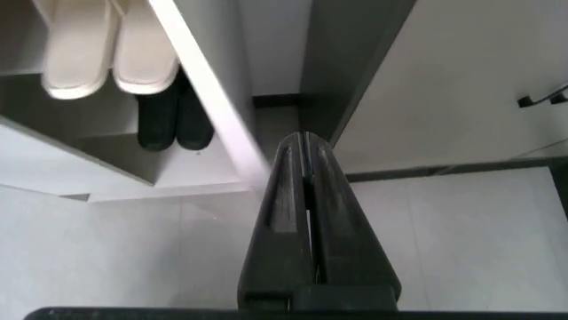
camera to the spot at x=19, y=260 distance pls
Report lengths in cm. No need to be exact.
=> ~99 cm.
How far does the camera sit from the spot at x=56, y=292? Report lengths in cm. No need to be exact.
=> ~96 cm.
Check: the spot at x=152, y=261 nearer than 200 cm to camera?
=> Yes.
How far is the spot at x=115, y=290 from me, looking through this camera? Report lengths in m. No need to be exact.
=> ~0.98 m.
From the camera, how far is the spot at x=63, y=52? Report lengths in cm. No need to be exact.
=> ~37 cm.
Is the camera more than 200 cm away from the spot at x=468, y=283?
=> No.
